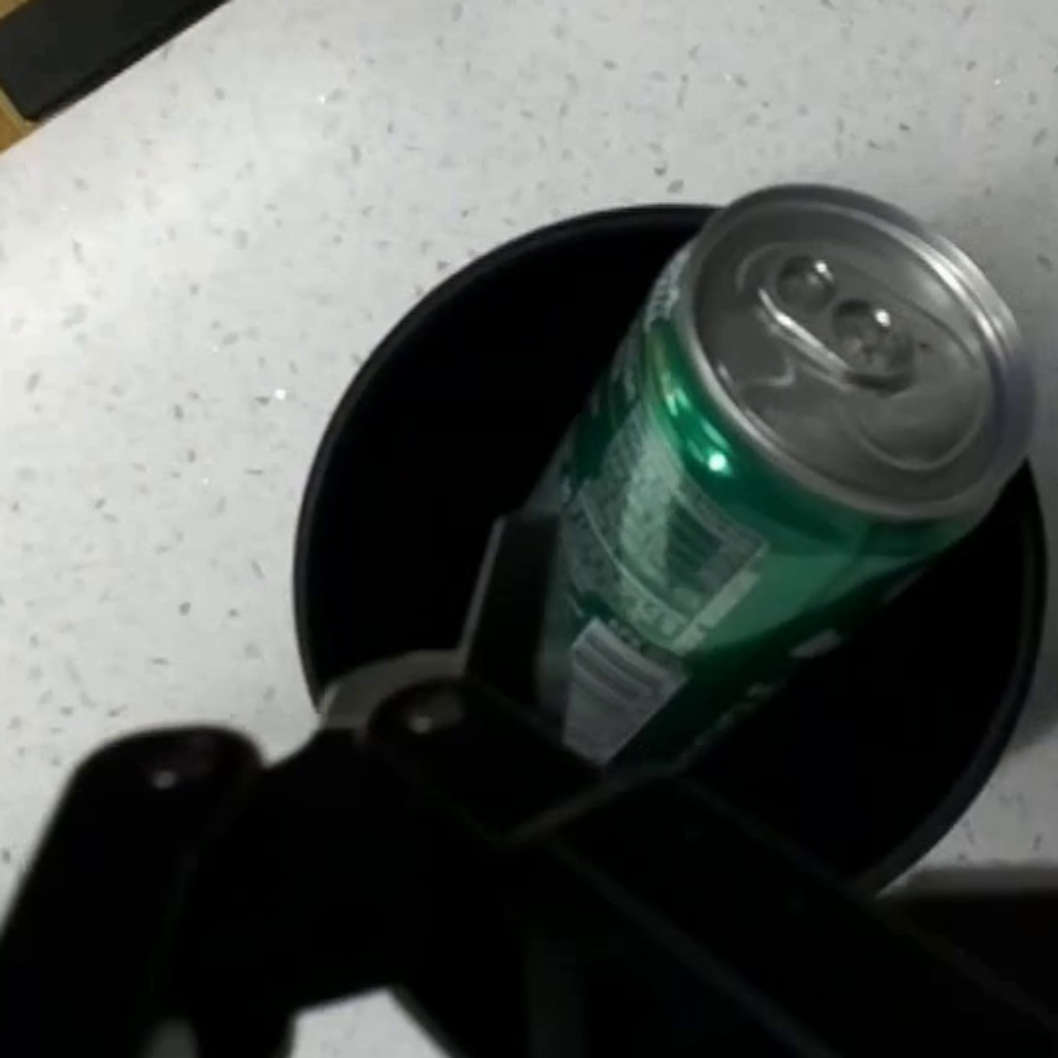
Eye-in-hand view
The black bowl has a depth from the camera of 260 millimetres.
The distance from the camera to the silver lid is 181 millimetres.
The can lies at roughly 172 millimetres from the camera.
The width across the silver lid works out to 50 millimetres.
Measured point to point, the silver lid at column 850, row 333 and the can at column 797, row 441 are 18 millimetres apart.
